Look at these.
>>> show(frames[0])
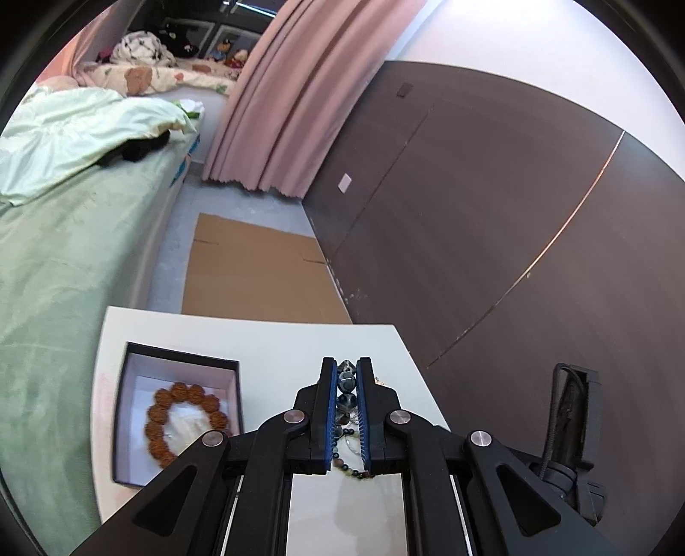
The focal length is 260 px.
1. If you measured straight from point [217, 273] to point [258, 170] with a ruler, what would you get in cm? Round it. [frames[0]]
79
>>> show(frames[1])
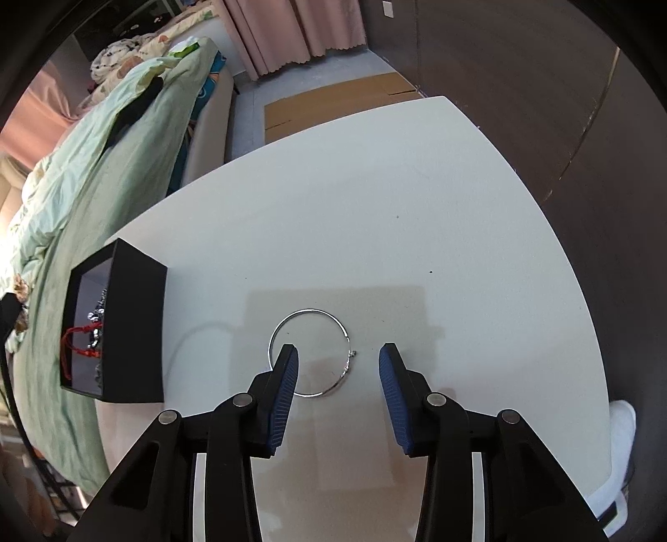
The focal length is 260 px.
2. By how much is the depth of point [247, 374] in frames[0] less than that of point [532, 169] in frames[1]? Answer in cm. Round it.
16
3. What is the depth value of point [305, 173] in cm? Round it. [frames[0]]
153
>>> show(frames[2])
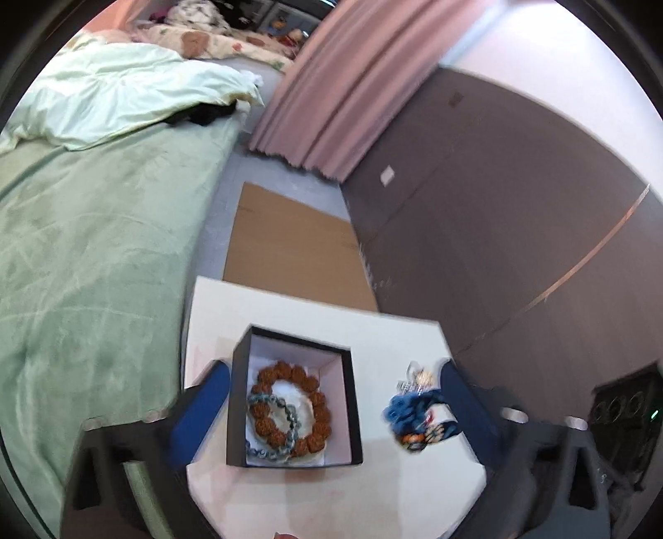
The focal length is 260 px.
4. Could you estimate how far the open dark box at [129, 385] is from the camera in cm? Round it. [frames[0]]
16
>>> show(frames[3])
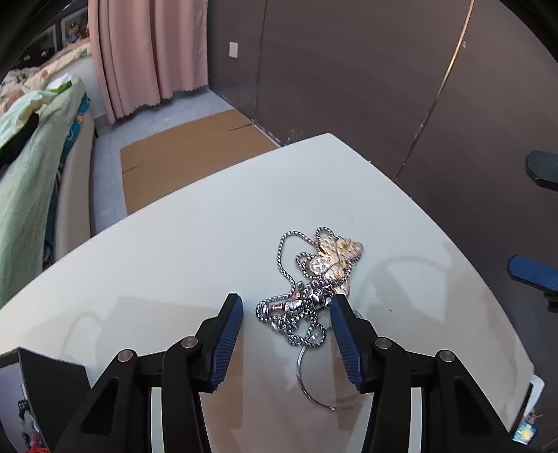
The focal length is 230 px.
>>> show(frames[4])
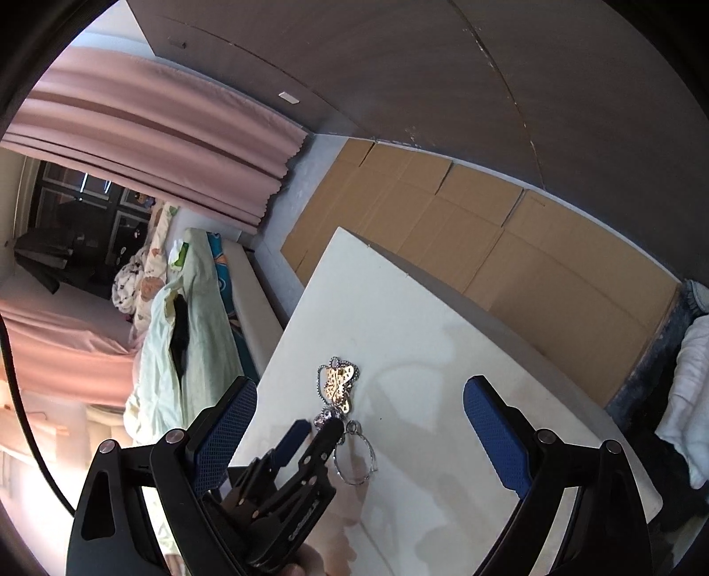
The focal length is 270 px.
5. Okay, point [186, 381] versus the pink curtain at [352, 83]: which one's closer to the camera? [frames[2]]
point [186, 381]
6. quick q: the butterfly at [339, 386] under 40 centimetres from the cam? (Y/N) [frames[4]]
Y
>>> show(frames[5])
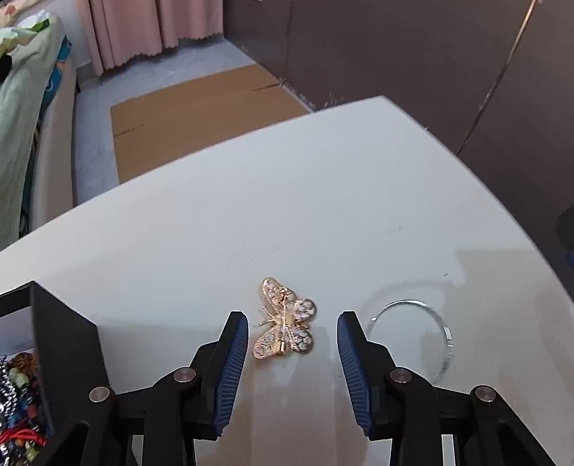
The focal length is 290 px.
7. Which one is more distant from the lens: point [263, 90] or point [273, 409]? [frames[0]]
point [263, 90]
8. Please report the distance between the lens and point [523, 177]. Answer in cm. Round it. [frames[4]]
52
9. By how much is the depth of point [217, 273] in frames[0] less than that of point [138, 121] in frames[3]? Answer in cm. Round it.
14
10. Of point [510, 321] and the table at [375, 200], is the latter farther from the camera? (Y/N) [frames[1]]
Y
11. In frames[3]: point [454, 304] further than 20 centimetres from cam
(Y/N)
N
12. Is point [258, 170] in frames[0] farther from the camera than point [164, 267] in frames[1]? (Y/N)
Y
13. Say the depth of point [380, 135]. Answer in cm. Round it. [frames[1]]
18
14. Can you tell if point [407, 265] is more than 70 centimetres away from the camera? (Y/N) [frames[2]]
Y
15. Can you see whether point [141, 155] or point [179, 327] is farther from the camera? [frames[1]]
point [141, 155]
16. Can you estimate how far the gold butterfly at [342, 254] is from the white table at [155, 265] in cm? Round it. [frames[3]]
12
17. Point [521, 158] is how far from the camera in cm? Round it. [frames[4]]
46
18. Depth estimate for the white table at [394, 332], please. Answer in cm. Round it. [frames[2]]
40
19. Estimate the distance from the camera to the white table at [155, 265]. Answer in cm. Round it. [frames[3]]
13
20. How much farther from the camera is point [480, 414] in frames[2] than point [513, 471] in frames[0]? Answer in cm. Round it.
2
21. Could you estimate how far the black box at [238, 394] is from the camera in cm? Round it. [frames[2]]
18
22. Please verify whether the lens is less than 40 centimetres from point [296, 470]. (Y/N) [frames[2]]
Y
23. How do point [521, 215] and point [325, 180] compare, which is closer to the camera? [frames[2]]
point [521, 215]
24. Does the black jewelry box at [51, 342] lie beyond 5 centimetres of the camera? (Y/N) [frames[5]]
Y
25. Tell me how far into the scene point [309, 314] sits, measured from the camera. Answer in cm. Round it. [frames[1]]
15
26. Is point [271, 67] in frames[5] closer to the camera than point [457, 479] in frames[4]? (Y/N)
N
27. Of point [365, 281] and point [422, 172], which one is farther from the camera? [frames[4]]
point [422, 172]
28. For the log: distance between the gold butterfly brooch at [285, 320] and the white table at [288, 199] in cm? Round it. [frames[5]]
8
